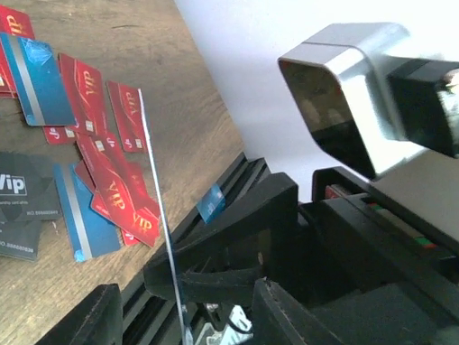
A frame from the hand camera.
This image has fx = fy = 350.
the blue card at <44, 103> longest visible dimension = 0.084 meters
distance camera to the blue card at <44, 103> = 0.311 meters
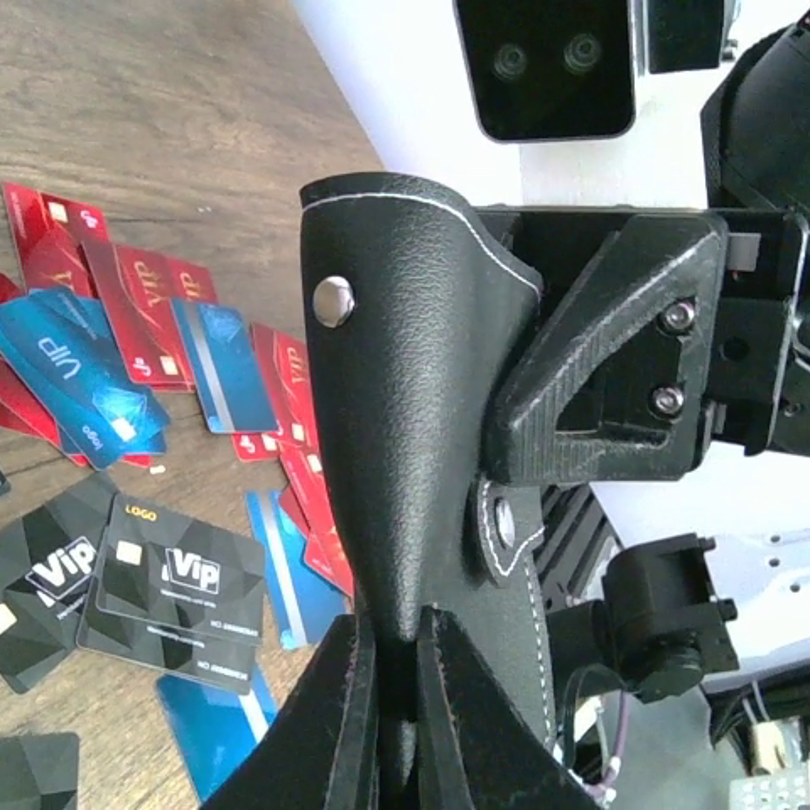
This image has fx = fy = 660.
distance camera to the thin dark card at <174, 569> = 0.300 meters
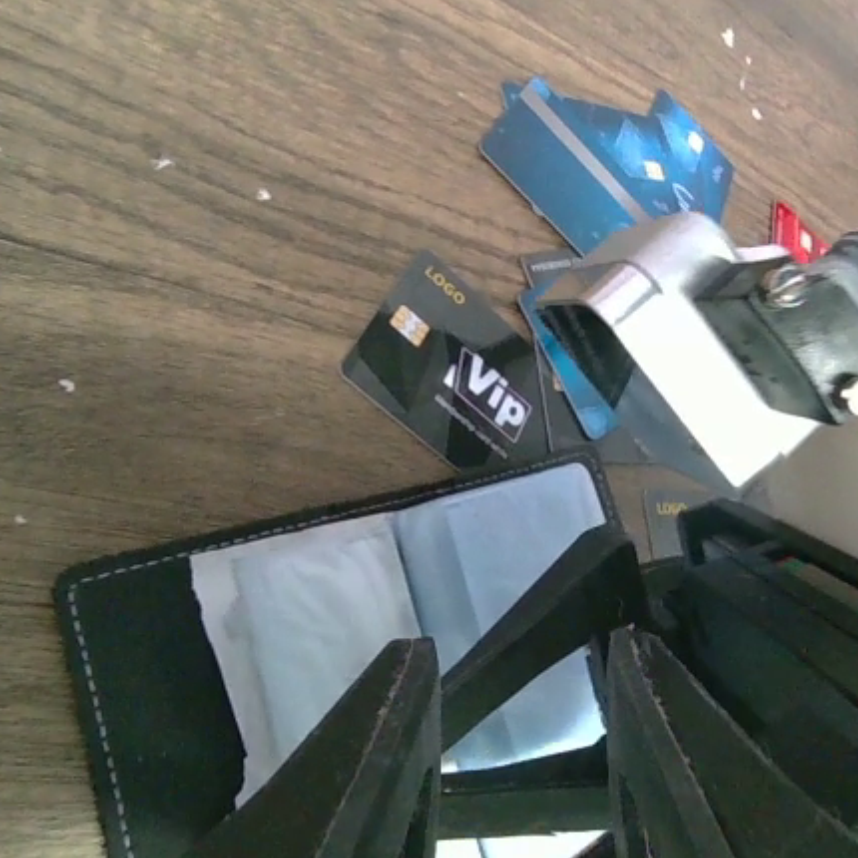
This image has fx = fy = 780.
distance camera to the thin dark card at <435, 360> = 0.229 meters
